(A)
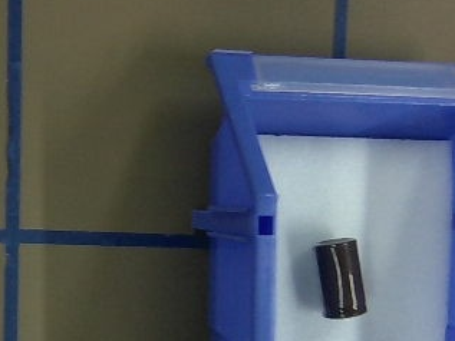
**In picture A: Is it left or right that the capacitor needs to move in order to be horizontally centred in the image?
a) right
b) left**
b)

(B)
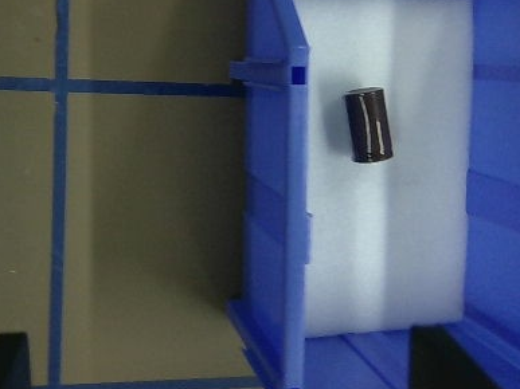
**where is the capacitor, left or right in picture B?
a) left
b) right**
b)

